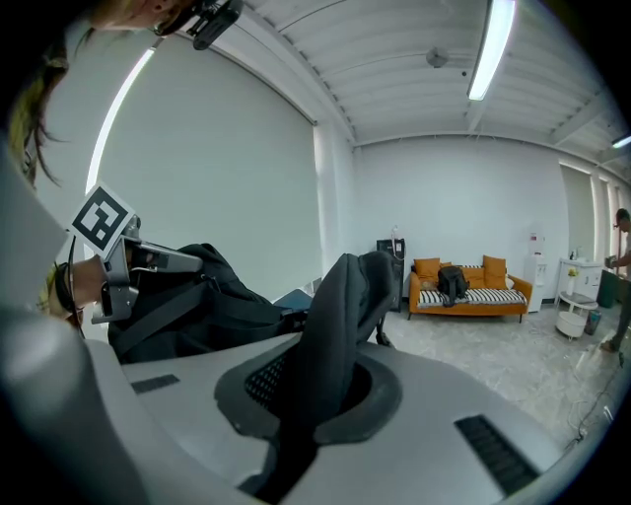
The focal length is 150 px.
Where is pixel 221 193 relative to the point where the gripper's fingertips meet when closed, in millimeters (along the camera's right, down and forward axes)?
(-491, -390, 577)

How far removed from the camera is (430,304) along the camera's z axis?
1.428 meters

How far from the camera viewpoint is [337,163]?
5.045 ft

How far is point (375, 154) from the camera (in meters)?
2.069

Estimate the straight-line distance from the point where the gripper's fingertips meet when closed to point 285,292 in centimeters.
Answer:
108.2

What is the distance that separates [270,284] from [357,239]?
1.613m

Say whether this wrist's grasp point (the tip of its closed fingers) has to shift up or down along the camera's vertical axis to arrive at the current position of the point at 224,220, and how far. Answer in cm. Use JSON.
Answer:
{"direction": "up", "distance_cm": 24.8}

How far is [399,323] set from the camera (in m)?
1.625

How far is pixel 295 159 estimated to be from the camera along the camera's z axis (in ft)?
3.991

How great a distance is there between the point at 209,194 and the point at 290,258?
2.405 feet

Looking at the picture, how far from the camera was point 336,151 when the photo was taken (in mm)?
1516

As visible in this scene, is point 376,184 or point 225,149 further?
point 376,184

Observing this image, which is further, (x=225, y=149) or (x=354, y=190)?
(x=354, y=190)

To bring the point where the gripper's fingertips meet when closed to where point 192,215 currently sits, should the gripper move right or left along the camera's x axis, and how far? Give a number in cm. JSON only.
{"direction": "left", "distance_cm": 56.3}

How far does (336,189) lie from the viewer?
1.491 m

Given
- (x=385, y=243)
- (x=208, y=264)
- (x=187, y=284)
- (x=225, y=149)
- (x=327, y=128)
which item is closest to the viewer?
(x=187, y=284)

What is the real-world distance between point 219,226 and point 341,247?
1214mm

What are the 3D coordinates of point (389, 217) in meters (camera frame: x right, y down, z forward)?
(1.162, -0.611, 2.125)

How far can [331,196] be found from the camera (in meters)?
1.524

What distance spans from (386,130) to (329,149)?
50.72 inches

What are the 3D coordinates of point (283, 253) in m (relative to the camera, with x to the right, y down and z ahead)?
(-0.240, -0.022, 1.123)

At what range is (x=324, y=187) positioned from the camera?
1544 millimetres

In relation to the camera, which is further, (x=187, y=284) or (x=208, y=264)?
(x=208, y=264)

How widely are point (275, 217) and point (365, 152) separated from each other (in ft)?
7.071

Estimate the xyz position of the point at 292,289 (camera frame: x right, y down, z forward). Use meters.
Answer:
(-0.187, 0.271, 1.213)

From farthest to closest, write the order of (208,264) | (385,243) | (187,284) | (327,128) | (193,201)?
(385,243)
(327,128)
(193,201)
(208,264)
(187,284)

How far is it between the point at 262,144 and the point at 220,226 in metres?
0.683
